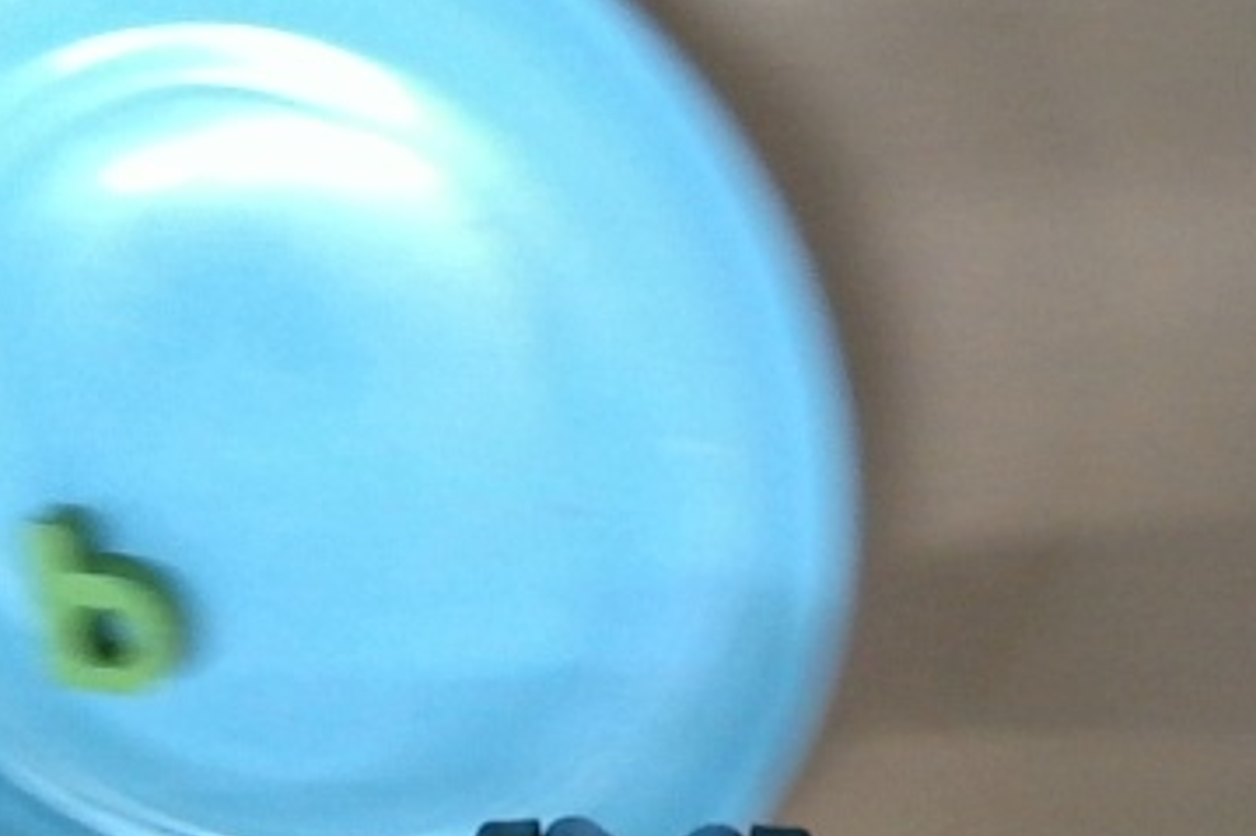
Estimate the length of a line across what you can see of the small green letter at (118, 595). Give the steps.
True size ≈ 2.3 cm
Endpoints: (42, 609), (170, 587)
Size in pixels = sqrt((170 - 42)^2 + (609 - 587)^2) = 130 px
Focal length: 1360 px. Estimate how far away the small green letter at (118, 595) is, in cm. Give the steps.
Distance from the camera = focal length * true size / size in pixels = 1360 * 2.3 / 130 = 24.1 cm
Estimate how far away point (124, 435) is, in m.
0.23
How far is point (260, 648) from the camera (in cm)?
23.5
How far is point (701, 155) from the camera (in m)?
0.18
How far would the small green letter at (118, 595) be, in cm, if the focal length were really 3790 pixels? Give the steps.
Distance from the camera = focal length * true size / size in pixels = 3790 * 2.3 / 130 = 67.1 cm
